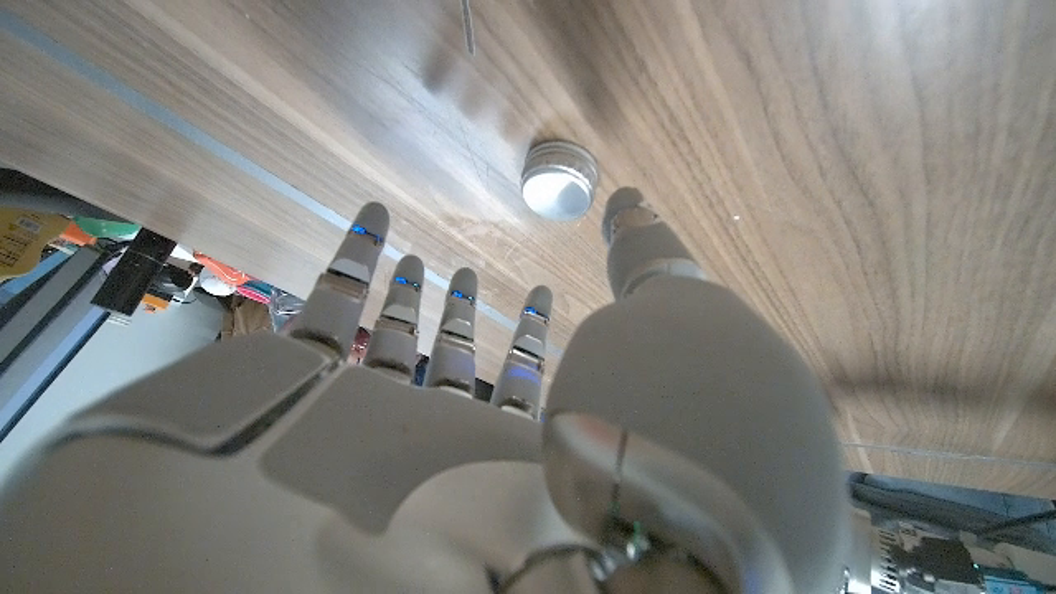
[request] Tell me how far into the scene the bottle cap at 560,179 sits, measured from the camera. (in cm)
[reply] approx. 16.7 cm
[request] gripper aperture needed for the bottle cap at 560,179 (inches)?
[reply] approx. 1.4 in
